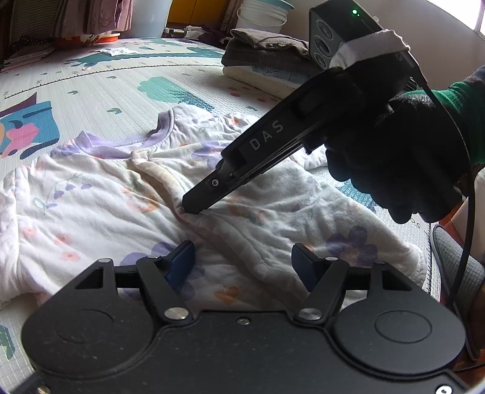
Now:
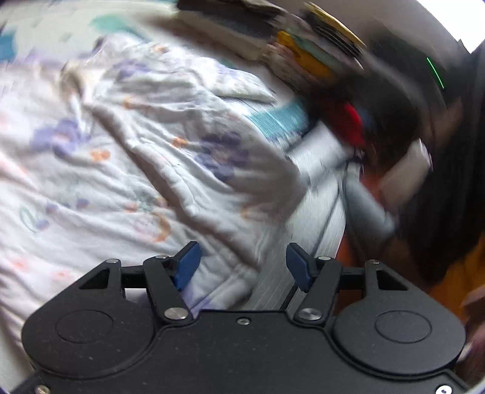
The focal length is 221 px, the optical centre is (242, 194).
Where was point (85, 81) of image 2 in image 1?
[165, 177]
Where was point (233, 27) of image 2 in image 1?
[290, 79]
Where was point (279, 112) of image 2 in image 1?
hidden
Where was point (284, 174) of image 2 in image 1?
[402, 261]
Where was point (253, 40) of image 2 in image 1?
hidden
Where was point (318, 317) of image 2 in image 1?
on the gripper
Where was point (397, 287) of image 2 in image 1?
on the gripper
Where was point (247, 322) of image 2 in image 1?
on the gripper
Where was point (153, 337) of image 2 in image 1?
on the gripper
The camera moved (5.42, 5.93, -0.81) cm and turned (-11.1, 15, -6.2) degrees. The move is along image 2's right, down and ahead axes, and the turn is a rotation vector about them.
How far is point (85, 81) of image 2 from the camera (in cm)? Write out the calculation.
In image 1: (165, 177)
Lens distortion: too large to triangulate
Depth by eye ≈ 16.7 cm
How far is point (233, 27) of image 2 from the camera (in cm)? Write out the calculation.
In image 1: (290, 79)
Lens distortion: too large to triangulate
Depth by eye ≈ 44.9 cm
